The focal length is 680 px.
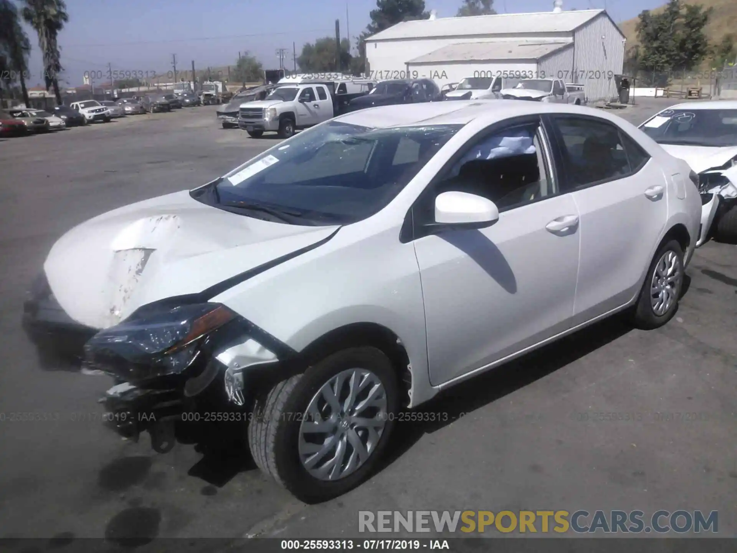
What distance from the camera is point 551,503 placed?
316 centimetres

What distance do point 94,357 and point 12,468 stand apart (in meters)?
1.13

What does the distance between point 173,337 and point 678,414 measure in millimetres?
2933

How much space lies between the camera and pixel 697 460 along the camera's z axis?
3.51 metres

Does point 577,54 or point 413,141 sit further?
point 577,54

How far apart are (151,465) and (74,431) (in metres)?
0.62

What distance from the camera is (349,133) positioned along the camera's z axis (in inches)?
165

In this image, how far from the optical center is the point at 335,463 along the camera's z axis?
10.2ft

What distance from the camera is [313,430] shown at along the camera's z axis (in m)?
2.97

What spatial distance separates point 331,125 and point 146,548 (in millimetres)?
2730

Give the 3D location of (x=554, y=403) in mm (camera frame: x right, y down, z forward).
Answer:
(1109, 759, 4078)

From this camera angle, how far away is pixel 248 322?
8.99 feet

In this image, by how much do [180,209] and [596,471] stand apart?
260 cm

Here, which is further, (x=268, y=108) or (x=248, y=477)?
(x=268, y=108)

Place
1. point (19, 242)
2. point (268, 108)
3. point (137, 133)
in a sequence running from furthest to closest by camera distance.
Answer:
point (137, 133) → point (268, 108) → point (19, 242)

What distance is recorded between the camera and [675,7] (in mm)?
63656

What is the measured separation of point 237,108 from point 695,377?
27.2m

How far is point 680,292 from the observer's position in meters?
5.92

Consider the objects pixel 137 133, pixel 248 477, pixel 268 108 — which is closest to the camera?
pixel 248 477

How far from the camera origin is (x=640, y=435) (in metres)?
3.75

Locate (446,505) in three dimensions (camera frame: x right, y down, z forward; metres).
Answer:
(0.36, 1.06, 3.15)

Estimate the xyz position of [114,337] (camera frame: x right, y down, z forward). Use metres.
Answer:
(-1.02, 0.25, 2.75)

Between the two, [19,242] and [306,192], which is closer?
[306,192]
